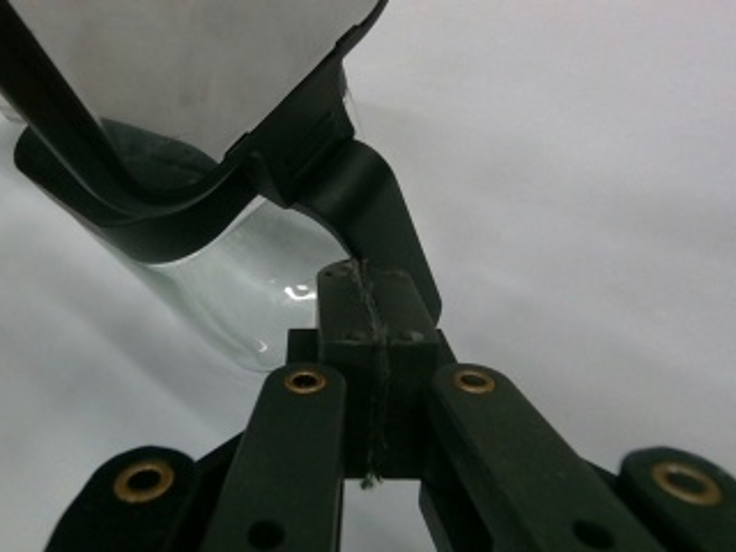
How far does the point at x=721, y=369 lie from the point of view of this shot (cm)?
13.6

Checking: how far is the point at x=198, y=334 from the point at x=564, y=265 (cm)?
12.7

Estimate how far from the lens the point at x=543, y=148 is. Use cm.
19.0

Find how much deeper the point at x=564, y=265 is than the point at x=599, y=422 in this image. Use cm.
2.7

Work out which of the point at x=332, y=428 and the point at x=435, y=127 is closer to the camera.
point at x=332, y=428

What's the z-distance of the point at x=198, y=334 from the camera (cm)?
17.9

